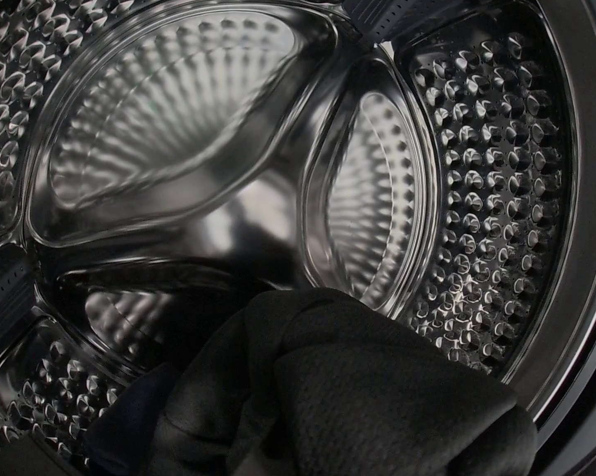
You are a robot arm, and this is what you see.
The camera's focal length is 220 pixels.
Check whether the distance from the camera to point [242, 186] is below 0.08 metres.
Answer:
no
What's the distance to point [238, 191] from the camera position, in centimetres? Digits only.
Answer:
19.2
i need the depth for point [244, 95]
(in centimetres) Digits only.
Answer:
18.9
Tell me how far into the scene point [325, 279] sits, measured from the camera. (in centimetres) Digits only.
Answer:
23.0
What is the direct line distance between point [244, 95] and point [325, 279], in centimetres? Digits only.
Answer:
20.5
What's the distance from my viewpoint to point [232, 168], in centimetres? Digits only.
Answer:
19.1
